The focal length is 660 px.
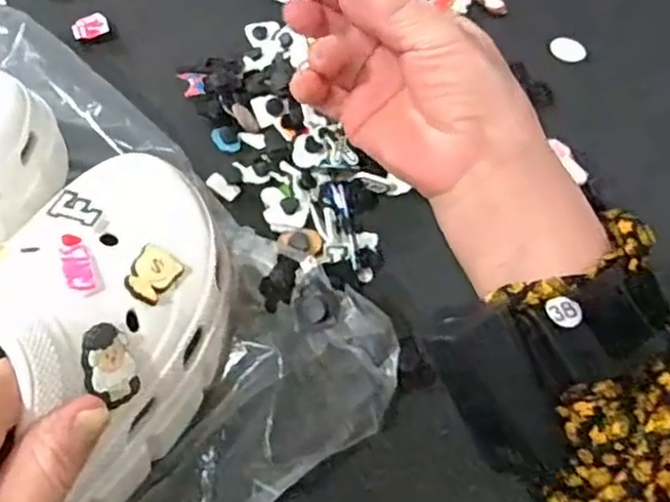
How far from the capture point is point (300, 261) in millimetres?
340

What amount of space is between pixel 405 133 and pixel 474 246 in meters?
0.058

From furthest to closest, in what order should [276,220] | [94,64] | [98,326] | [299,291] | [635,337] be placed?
[94,64] > [276,220] > [299,291] > [635,337] > [98,326]

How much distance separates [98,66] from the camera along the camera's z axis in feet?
1.404

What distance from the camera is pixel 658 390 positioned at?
0.953ft

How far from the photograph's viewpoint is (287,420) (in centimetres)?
30.8

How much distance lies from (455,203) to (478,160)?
0.072 feet

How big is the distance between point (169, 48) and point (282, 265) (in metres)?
0.213

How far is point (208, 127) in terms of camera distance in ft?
1.357

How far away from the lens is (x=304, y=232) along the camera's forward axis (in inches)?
14.86

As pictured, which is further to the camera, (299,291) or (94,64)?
(94,64)

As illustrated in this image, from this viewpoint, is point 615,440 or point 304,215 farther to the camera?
point 304,215

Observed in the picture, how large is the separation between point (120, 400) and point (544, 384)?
17.9cm

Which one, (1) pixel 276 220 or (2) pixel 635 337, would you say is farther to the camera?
(1) pixel 276 220

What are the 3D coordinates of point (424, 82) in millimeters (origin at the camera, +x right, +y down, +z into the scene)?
(38, -74, 290)

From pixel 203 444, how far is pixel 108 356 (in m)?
0.079

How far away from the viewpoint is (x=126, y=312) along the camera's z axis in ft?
0.844

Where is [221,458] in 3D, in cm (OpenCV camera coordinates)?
(-5.1, 8.6, 29.4)

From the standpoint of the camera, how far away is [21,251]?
0.252m

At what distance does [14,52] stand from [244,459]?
10.16 inches

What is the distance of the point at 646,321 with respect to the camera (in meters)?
0.303

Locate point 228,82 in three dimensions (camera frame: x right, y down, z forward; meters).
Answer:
(-0.071, -0.113, 0.424)

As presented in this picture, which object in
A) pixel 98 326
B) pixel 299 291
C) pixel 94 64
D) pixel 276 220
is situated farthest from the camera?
pixel 94 64
